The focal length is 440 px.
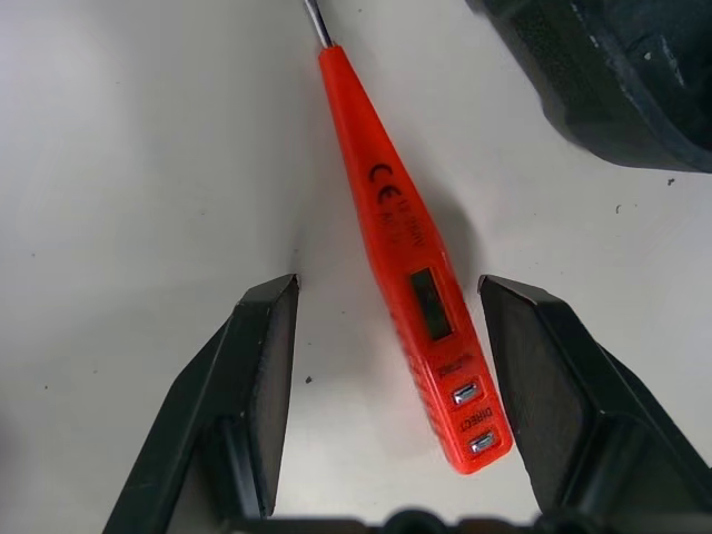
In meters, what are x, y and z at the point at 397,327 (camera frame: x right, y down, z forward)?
(0.009, 0.013, 0.099)

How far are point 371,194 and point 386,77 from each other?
0.079ft

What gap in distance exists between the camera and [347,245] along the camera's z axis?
96 mm

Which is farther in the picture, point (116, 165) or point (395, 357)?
point (395, 357)

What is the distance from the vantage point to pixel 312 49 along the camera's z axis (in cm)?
8.7

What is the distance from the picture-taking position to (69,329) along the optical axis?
0.090m

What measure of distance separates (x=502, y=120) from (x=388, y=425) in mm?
77

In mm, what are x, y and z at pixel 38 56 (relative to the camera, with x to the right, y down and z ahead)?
(-57, -38, 78)

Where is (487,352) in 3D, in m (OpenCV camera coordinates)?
(0.033, 0.021, 0.111)

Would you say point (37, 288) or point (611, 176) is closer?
point (37, 288)

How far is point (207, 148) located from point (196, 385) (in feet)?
0.154

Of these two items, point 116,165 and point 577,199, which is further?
point 577,199

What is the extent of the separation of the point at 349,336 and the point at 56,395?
2.51 inches

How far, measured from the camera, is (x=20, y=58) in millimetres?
78

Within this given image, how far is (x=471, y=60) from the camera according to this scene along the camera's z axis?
0.304 ft

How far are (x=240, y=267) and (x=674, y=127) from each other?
0.290ft

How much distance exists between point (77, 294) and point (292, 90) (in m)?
0.060

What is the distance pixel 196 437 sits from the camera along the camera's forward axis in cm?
5.9

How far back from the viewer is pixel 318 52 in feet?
0.285

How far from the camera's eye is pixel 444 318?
0.313ft

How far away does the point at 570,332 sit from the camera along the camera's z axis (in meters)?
0.073
